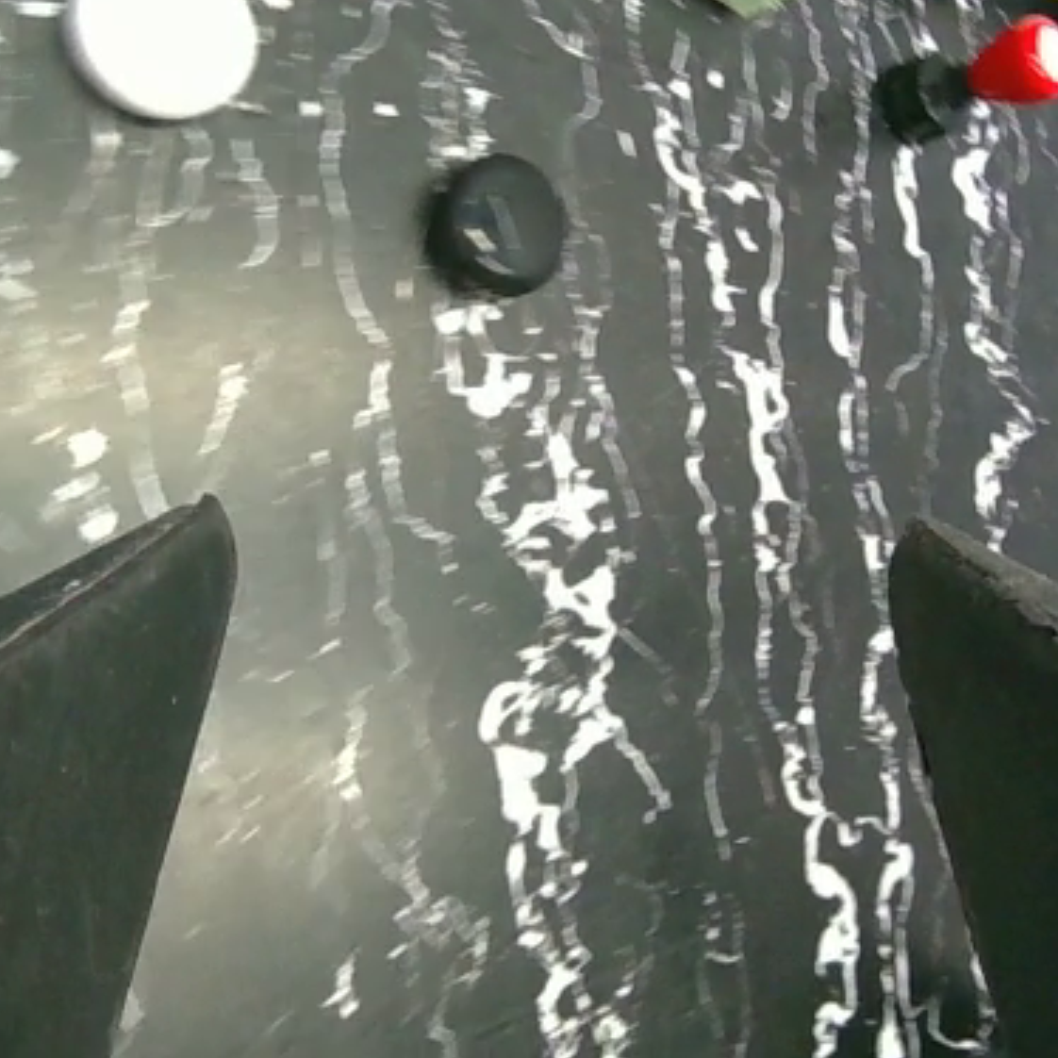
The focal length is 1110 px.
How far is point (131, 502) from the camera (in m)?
0.317
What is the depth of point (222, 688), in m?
0.328
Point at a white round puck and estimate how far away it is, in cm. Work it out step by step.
Pixel: (165, 41)
Edges: (66, 32), (256, 32)
Size in pixels = 256 - 66 = 190 px
Actual size ~ 5.3 cm
Depth = focal length * actual size / size in pixels = 1110 * 5.3 / 190 = 31.0 cm
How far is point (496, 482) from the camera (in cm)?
38.7
